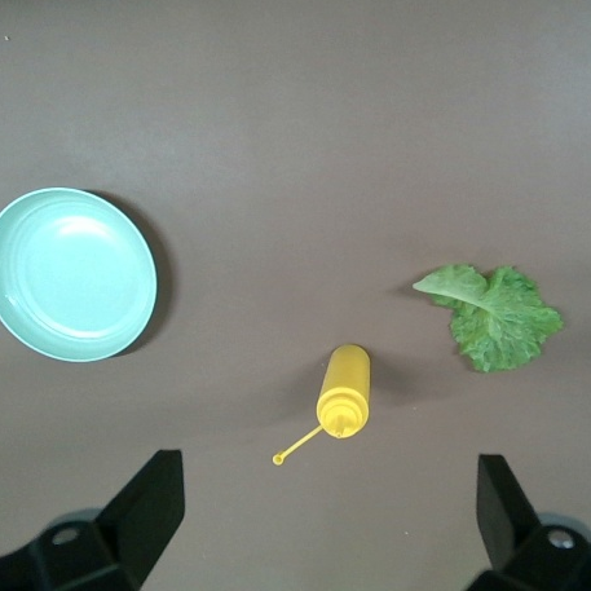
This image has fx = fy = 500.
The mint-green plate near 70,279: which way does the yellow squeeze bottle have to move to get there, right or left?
left
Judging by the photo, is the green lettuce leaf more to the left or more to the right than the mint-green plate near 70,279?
right
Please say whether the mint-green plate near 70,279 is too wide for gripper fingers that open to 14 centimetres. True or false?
True
